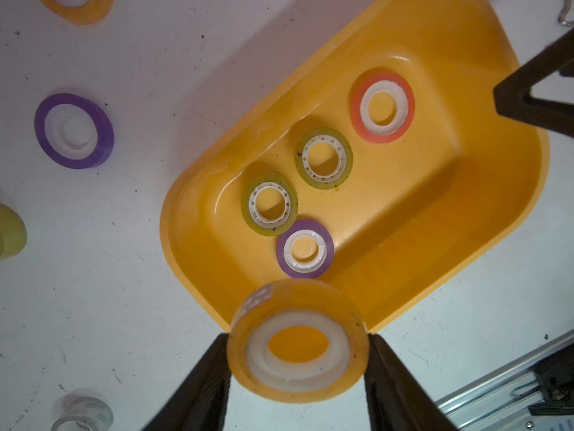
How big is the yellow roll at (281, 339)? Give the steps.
Physical size ~ 5.0 cm
Edges: (229, 335), (369, 346)
Size in pixels = sqrt((369 - 229)**2 + (346 - 335)**2) = 140 px
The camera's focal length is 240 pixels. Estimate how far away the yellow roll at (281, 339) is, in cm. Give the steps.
Depth = focal length * physical size / size in pixels = 240 * 5.0 / 140 = 8.6 cm
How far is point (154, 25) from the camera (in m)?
0.185
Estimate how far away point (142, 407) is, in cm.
25.6
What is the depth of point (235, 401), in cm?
26.2
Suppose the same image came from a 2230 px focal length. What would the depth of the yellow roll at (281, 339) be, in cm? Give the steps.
Depth = focal length * physical size / size in pixels = 2230 * 5.0 / 140 = 79.6 cm
